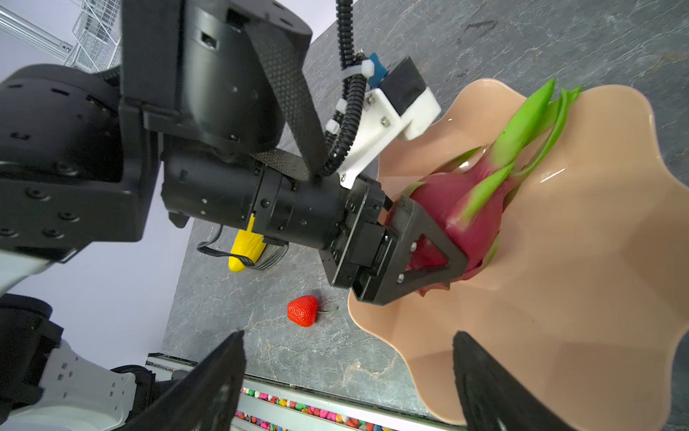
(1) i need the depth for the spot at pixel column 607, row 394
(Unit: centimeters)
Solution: roughly 12.9 cm
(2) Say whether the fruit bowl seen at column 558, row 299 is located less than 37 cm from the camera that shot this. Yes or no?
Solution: yes
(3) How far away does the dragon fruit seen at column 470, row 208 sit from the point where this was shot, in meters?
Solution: roughly 0.170 m
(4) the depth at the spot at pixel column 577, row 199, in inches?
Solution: roughly 7.3 in
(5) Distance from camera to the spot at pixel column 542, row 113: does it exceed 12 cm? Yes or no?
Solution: yes
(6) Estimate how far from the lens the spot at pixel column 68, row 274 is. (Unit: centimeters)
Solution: roughly 61.0 cm
